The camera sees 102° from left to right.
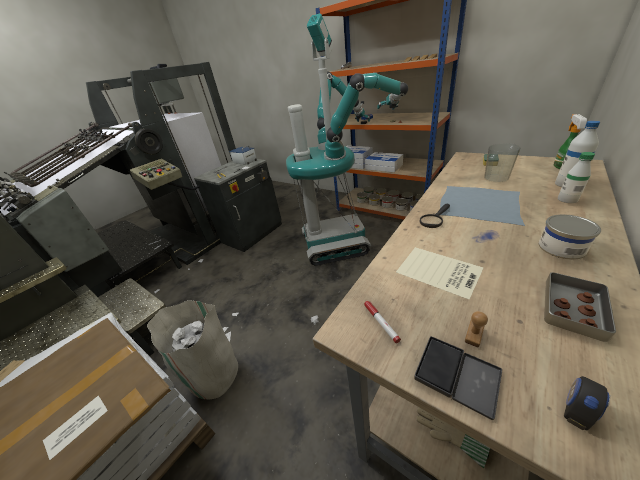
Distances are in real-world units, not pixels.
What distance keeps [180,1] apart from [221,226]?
3.090m

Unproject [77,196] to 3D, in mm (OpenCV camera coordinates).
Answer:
(-3048, -547, 3286)

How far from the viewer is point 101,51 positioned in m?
3.146

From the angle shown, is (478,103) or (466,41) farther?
(478,103)

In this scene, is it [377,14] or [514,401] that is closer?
[514,401]

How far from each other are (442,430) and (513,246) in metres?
0.731

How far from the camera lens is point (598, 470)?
405 mm

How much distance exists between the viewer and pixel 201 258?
2620 millimetres

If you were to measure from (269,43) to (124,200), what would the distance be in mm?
2854

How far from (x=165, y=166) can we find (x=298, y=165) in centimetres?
106.9

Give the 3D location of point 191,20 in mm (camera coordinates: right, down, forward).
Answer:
(-1662, -2839, 3381)

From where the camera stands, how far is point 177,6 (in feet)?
11.127

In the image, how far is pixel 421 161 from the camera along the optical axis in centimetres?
256.3

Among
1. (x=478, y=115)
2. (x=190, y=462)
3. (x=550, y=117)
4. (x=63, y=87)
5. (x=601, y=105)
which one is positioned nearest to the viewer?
(x=190, y=462)

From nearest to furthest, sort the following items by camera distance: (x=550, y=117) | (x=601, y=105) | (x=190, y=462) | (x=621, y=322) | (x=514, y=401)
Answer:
(x=514, y=401), (x=621, y=322), (x=190, y=462), (x=601, y=105), (x=550, y=117)

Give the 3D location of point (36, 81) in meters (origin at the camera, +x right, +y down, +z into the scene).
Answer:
(-3.031, -1.694, 2.795)

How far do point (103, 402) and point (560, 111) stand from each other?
10.060 feet

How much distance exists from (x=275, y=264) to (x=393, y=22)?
2284mm

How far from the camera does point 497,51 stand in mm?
1913

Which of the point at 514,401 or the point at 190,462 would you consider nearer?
the point at 514,401

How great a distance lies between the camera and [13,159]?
2.796 m

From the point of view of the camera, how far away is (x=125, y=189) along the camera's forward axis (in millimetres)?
3681

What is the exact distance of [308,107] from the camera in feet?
10.072
